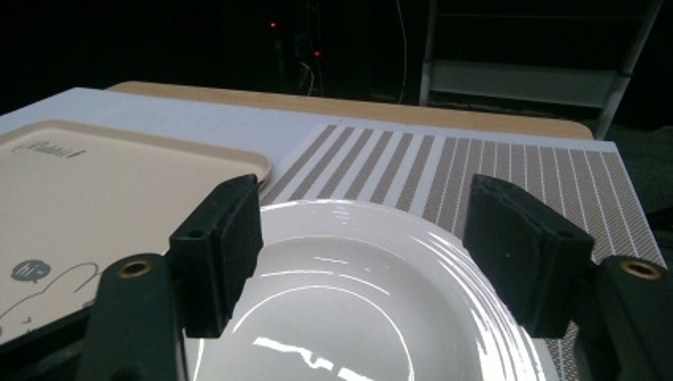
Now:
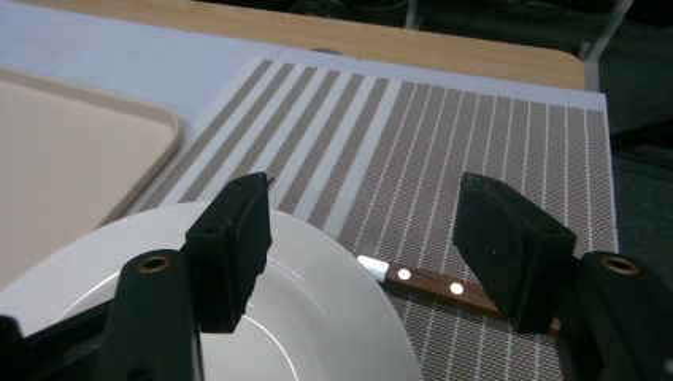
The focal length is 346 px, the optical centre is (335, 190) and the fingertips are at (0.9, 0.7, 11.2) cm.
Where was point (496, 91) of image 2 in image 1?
[523, 142]
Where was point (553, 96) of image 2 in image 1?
[571, 144]
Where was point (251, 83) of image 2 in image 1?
[322, 139]
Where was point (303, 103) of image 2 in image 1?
[367, 152]
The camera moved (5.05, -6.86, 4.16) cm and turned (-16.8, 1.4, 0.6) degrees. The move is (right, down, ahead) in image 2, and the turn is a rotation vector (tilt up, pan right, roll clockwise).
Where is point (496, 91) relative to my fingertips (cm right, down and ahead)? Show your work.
Same point in image 1: (523, 142)
Lens distortion: small
Without the rotation = (523, 142) rotated by (16.8, -1.4, -0.6) degrees = (527, 30)
Disparity in y = 30 - 91 = -61 px
Pixels from centre = 30 - 190 = -160 px
Depth = (focal length · move down - pixels from centre · move ahead) / disparity = (346 · (-6.86) - (-160) · 4.16) / (-61) = (-2373.56 - (-665.6)) / (-61) = -1707.96 / (-61) = 28.0 cm
Right of the camera = (x - centre x) · depth / focal length = (496 - 335) · 28.0 / 346 = 13.0 cm
Down from the camera = (y - centre y) · depth / focal length = (91 - 190) · 28.0 / 346 = -8.0 cm
From the fingertips = (right, down, depth) - fingertips = (13.0, -8.0, 28.0) - (0.9, 0.7, 11.2) = (12.1, -8.7, 16.8) cm
Between the fingers? no
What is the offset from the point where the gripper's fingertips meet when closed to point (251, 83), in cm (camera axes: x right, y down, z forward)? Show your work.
Same point in image 1: (322, 139)
Lens distortion: small
Without the rotation = (322, 139) rotated by (16.8, -1.4, -0.6) degrees = (311, 27)
Disparity in x = 311 - 251 = 60 px
Pixels from centre = 311 - 335 = -24 px
Depth = (focal length · move right - pixels from centre · move ahead) / disparity = (346 · 5.05 - (-24) · 4.16) / 60 = (1747.3 - (-99.84)) / 60 = 1847.14 / 60 = 30.8 cm
Right of the camera = (x - centre x) · depth / focal length = (251 - 335) · 30.8 / 346 = -7.5 cm
Down from the camera = (y - centre y) · depth / focal length = (83 - 190) · 30.8 / 346 = -9.5 cm
From the fingertips = (right, down, depth) - fingertips = (-7.5, -9.5, 30.8) - (0.9, 0.7, 11.2) = (-8.4, -10.2, 19.6) cm
Between the fingers? no
